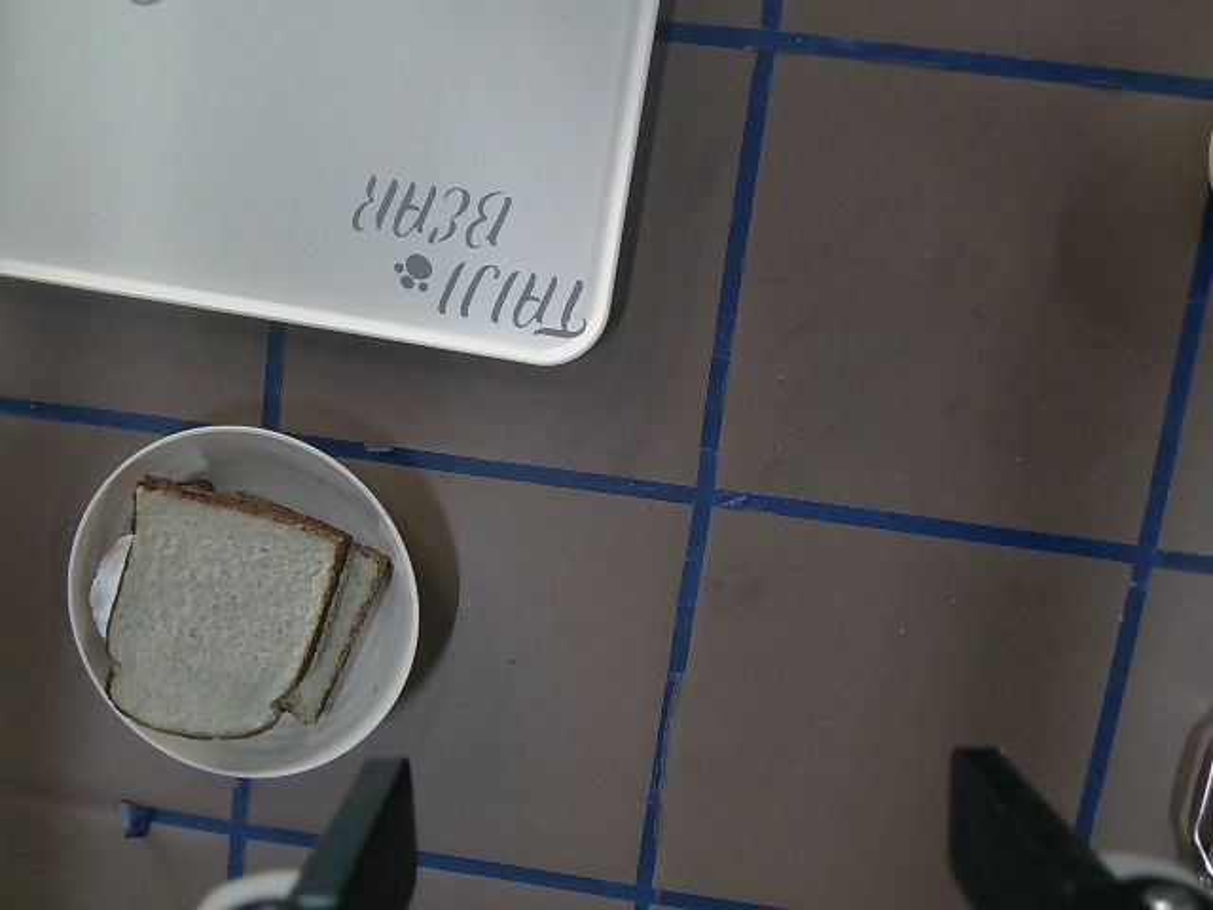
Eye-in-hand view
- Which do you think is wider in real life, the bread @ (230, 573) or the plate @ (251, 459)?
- The plate.
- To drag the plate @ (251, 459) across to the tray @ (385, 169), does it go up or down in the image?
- Up.
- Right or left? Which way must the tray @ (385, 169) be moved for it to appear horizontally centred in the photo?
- Right.
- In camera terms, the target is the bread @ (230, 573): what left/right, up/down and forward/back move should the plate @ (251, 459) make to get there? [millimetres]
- 3 millimeters left, then 60 millimeters down, then 19 millimeters back.
